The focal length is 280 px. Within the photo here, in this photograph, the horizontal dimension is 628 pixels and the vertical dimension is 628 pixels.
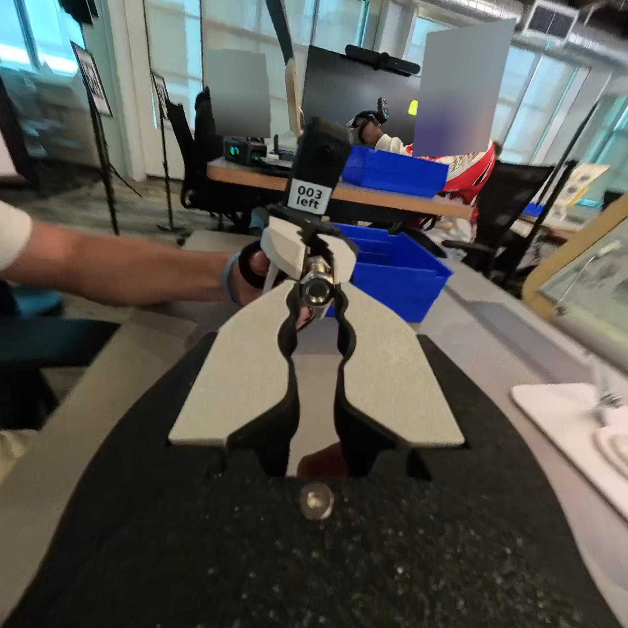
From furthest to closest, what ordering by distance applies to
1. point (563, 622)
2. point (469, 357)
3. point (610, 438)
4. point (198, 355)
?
point (469, 357)
point (610, 438)
point (198, 355)
point (563, 622)

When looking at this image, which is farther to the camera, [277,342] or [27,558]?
[27,558]

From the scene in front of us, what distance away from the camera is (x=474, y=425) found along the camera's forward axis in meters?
0.066

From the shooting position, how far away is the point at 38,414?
1.450 feet

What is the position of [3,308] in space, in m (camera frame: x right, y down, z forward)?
(-0.678, -0.014, 0.626)

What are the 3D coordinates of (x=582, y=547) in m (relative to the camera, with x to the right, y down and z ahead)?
(0.213, 0.185, 0.223)

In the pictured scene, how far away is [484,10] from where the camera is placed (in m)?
3.367

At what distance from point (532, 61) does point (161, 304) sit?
6661 mm

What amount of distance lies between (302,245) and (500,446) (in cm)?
14.0

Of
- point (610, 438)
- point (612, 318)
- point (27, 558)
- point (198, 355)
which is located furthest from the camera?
point (610, 438)

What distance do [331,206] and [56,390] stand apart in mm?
1186

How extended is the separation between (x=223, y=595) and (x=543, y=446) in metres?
0.382

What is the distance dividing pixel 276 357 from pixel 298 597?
53mm

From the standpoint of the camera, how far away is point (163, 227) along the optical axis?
2.730 meters

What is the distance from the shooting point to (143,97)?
12.679ft

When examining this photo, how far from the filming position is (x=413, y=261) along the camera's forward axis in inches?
21.07

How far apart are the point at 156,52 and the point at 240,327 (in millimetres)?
5558

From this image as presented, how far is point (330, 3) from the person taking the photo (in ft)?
12.249

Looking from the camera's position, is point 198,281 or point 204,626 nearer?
point 204,626

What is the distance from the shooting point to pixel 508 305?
2.015ft

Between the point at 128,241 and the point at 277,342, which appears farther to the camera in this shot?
the point at 128,241

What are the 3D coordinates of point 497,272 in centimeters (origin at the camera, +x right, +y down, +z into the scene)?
(168.9, -38.8, 252.9)

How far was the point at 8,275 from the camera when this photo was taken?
347 mm
